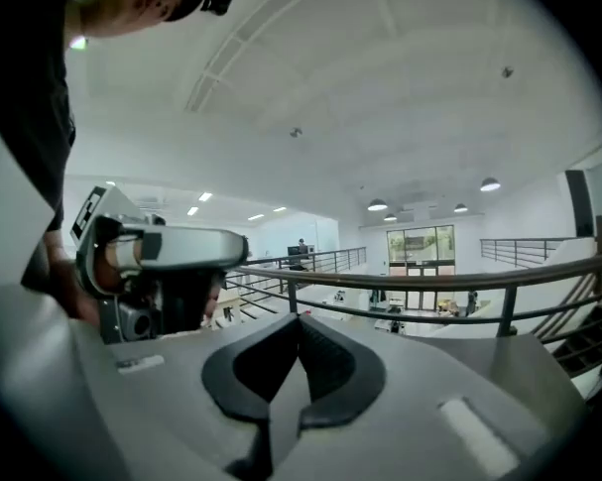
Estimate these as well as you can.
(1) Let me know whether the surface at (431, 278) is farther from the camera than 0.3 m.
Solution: yes
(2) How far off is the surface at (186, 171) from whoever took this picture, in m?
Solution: Roughly 1.800 m.
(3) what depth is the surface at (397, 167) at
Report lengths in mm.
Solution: Looks like 3929 mm.
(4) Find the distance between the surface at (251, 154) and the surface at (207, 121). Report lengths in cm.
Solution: roughly 98.9 cm
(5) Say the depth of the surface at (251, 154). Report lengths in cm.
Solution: The depth is 256.5 cm.
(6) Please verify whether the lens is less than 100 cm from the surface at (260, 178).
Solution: no
